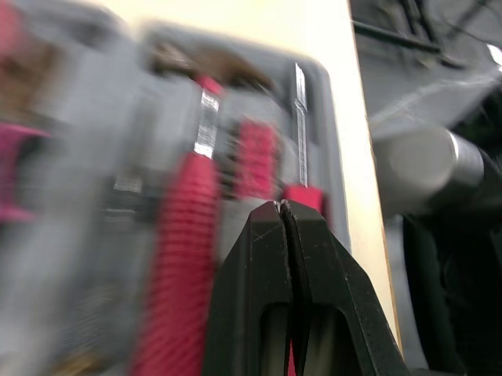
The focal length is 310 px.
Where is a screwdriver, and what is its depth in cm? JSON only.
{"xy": [171, 341], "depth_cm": 10.4}
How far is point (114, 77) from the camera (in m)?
0.15
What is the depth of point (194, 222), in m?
0.12
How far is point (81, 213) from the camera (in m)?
0.12
